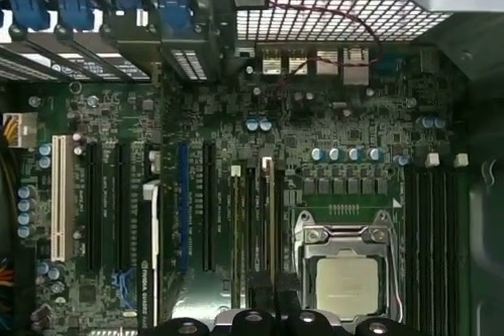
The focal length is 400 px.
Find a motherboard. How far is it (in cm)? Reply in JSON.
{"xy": [169, 191], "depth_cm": 22.7}
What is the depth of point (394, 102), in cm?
28.9
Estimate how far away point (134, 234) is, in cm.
28.1
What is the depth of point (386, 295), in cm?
27.9
